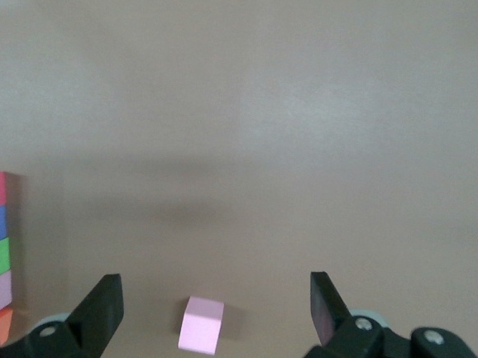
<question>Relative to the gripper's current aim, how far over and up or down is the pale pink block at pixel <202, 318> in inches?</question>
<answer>left 2, then down 9</answer>
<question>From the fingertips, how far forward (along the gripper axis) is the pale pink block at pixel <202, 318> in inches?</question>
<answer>13</answer>
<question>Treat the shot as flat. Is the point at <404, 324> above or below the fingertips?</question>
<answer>below</answer>
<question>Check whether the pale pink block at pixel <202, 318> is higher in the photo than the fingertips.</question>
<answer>no</answer>
